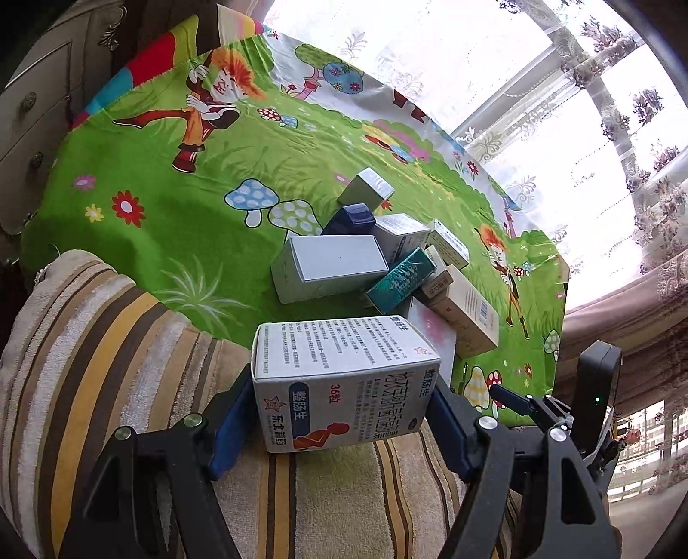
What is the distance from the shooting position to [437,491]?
0.130m

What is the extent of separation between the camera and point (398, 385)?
91mm

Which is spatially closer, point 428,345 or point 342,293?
point 428,345

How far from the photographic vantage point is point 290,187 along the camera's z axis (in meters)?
0.260

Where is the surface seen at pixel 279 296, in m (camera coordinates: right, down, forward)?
(-0.046, -0.001, 0.201)

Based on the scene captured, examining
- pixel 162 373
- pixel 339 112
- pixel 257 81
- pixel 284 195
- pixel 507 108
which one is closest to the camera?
pixel 162 373

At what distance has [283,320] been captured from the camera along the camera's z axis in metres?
0.200

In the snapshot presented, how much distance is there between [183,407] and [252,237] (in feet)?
0.508

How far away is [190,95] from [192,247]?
0.233 meters

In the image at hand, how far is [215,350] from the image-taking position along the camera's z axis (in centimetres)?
12.6

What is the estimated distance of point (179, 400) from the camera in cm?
9.2

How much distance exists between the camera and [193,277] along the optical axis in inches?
6.90

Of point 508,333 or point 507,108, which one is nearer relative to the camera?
point 508,333

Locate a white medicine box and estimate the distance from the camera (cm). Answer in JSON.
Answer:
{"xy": [344, 370], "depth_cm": 8.5}

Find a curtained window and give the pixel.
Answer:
(559,86)

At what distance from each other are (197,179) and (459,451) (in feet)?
0.889

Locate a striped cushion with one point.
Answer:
[108,344]

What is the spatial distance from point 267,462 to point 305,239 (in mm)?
144

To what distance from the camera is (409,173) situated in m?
0.426

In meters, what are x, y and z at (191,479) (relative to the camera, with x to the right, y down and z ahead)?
(-0.037, 0.046, 0.048)
